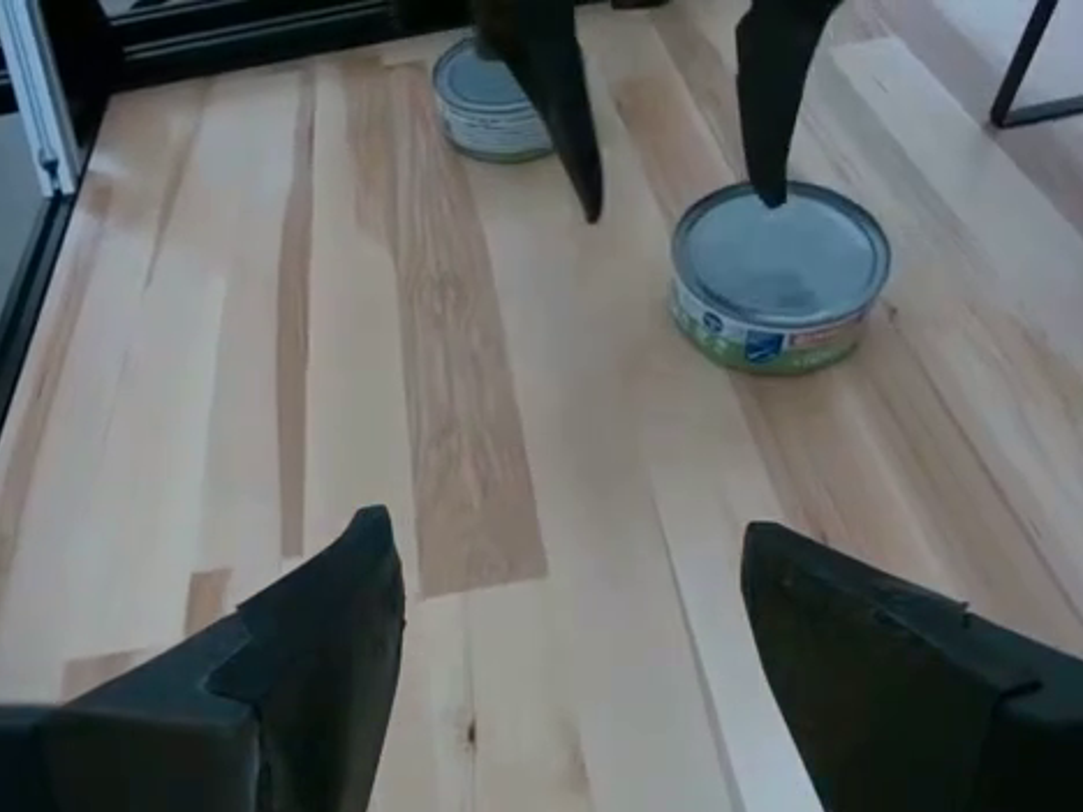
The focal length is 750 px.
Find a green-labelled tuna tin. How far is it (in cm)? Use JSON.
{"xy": [781, 267], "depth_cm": 30.1}
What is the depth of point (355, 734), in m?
0.085
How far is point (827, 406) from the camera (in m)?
0.296
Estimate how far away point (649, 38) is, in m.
0.474
